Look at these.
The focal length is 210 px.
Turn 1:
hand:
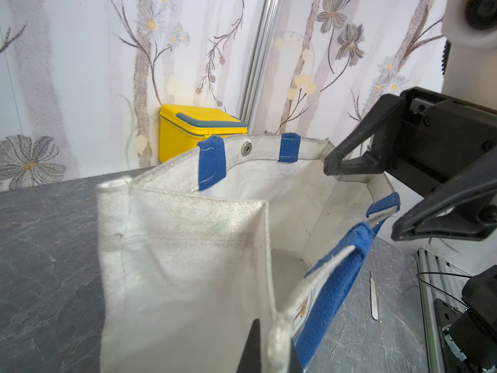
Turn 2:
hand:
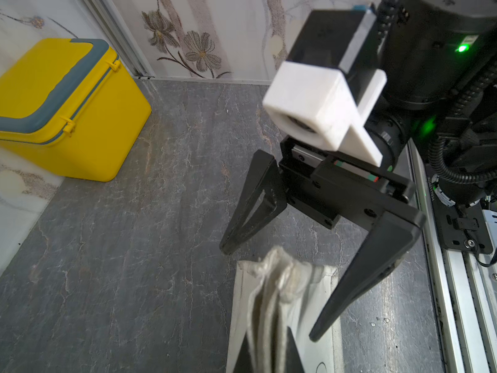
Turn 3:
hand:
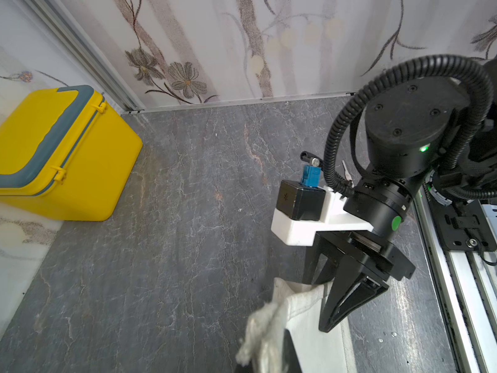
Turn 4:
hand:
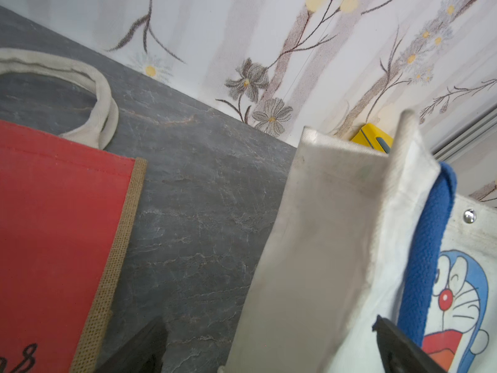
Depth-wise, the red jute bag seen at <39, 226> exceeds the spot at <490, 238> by 40 mm.
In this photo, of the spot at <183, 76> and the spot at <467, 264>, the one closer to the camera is the spot at <467, 264>.
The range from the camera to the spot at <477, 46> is 399 mm.
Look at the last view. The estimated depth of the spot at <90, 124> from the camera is 257 mm.
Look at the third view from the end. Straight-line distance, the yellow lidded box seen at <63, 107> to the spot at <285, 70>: 390 mm.
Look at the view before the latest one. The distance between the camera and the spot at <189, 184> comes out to 429 mm.
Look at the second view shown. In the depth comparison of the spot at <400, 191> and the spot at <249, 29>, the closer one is the spot at <400, 191>.
